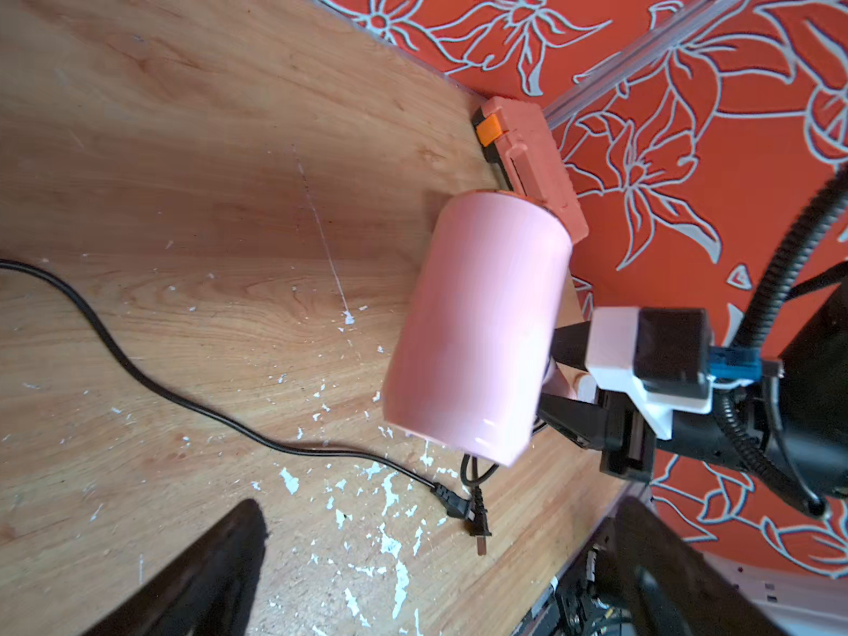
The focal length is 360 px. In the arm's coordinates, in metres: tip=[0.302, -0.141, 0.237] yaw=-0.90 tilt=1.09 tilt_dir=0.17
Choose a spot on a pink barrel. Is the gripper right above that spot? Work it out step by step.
Pink barrel: pixel (471, 352)
Going straight down, the gripper lands at: (214, 497)
Error right in the image ≈ 0.041 m
Error up in the image ≈ 0.056 m
Image right, in the arm's axes = (cos(yaw), sin(yaw)) = (cos(-0.90), sin(-0.90)) = (0.622, -0.783)
Image up, in the arm's axes = (-sin(yaw), cos(yaw)) = (0.783, 0.622)
Move = error right * image right + error up * image up = 0.041 * (0.622, -0.783) + 0.056 * (0.783, 0.622) = (0.069, 0.003) m
Target = tip + move = (0.302, -0.141) + (0.069, 0.003) = (0.371, -0.138) m
Length of the move = sqrt(0.069^2 + 0.003^2) = 0.069 m
Lined up (within 0.02 m)? 0.069 >= 0.02, so no
